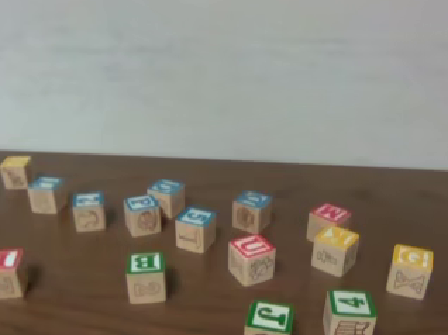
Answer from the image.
Ignore everything else; how wide is the yellow-topped cube at [413, 259] in centimetres?

Approx. 2.9 cm.

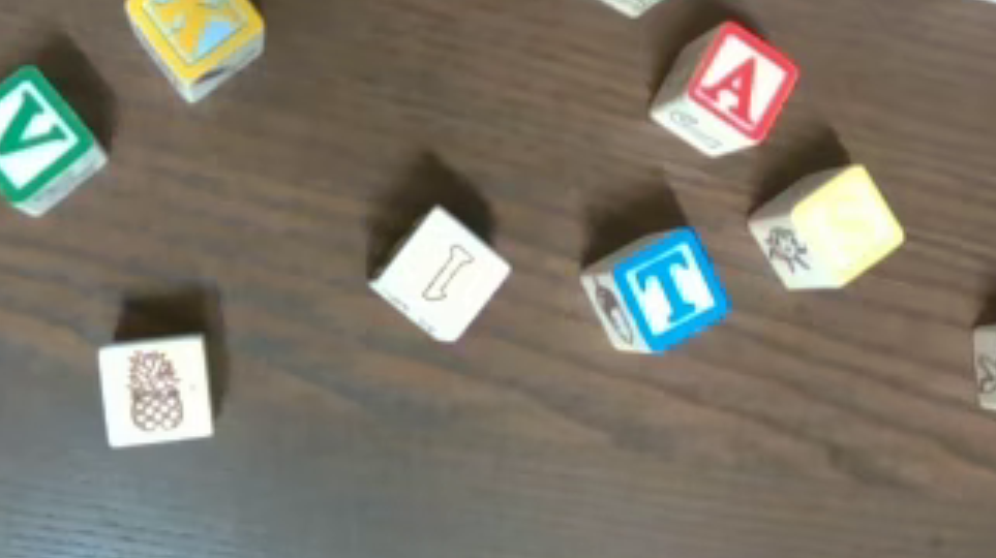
Ignore everything else; how wide is the yellow block at [845, 224] in centimetres?

Approx. 2.8 cm.

